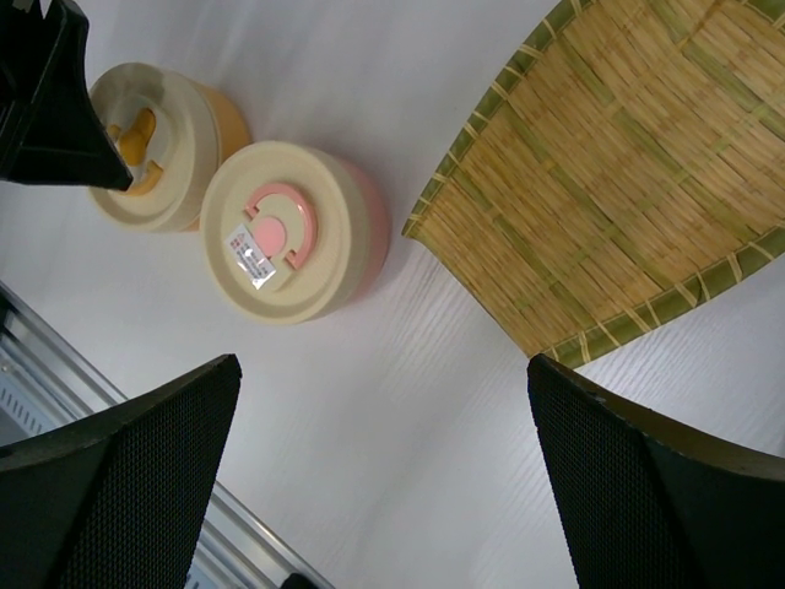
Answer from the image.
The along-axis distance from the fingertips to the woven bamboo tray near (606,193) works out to 14 centimetres.
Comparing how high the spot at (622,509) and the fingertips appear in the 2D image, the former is lower.
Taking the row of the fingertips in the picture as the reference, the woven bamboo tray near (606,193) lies above it.
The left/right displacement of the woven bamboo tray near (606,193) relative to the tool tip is 13 centimetres right.
